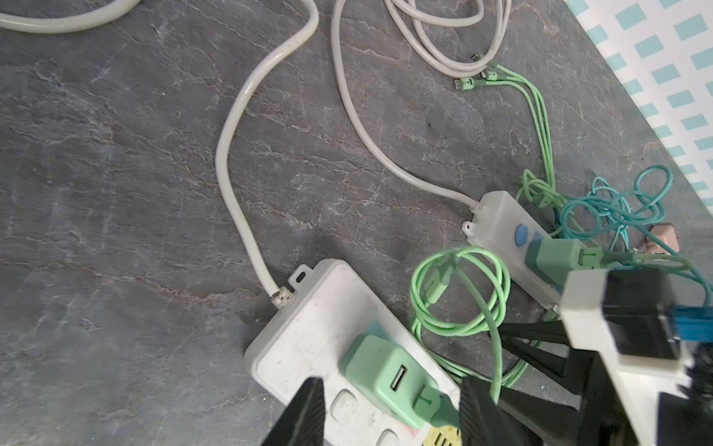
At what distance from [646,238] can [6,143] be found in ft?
2.237

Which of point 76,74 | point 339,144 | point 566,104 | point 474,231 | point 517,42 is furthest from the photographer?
point 566,104

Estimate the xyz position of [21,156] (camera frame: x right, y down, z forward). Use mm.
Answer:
(-162, -31, 180)

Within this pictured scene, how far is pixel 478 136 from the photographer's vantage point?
0.324 metres

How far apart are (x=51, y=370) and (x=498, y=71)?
407 millimetres

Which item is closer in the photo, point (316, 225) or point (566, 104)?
point (316, 225)

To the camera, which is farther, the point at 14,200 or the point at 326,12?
the point at 326,12

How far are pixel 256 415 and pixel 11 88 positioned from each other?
0.206 m

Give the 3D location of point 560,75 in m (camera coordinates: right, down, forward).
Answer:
(0.265, -0.179, 0.401)

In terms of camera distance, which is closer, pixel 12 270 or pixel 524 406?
pixel 12 270

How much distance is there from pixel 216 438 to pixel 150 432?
0.110 feet

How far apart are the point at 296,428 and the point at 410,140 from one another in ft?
0.797

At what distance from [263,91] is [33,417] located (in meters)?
0.197

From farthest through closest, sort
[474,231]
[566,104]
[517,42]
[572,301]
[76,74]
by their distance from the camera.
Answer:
[566,104] > [517,42] > [474,231] > [76,74] > [572,301]

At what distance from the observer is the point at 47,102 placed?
0.607 ft

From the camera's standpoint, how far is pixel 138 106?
202 millimetres

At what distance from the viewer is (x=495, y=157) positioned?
1.094 feet

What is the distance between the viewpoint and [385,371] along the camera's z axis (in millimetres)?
175

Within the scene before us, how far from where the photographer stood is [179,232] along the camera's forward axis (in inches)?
8.14

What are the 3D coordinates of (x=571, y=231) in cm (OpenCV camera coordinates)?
(21.3, 0.8, 31.2)

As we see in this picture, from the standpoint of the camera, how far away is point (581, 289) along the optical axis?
0.164 m

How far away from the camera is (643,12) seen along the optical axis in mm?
424

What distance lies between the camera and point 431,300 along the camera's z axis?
233 mm
